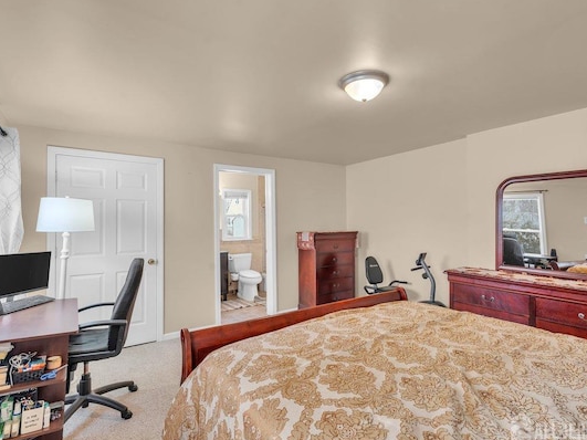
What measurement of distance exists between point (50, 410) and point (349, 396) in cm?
170

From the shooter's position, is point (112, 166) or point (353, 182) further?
point (353, 182)

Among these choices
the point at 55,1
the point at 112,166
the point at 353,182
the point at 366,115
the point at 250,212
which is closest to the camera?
the point at 55,1

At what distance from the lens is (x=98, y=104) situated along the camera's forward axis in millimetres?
2591

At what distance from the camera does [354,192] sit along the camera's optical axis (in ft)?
17.1

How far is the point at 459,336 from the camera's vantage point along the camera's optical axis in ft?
5.80

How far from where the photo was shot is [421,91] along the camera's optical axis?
234cm

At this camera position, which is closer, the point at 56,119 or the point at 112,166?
the point at 56,119

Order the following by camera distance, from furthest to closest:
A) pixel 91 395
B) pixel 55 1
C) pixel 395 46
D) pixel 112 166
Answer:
pixel 112 166 → pixel 91 395 → pixel 395 46 → pixel 55 1

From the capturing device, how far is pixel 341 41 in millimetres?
1708

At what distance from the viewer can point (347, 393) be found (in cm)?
119

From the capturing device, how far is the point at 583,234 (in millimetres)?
2677

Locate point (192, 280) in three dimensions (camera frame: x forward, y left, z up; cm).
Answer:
(398, 126, -76)

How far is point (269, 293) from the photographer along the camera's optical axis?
4646 mm

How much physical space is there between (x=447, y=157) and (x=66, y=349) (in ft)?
13.3

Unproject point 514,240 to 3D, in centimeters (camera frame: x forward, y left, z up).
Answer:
(307, -222, -21)

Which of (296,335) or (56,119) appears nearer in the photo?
(296,335)

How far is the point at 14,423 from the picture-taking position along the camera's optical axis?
165 centimetres

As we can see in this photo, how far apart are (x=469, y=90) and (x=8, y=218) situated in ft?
12.4

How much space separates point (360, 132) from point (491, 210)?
1.61 m

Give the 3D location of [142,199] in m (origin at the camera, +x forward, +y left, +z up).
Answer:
(3.70, 1.75, 0.24)

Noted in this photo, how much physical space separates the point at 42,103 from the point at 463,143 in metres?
4.16

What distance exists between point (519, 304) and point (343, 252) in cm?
247
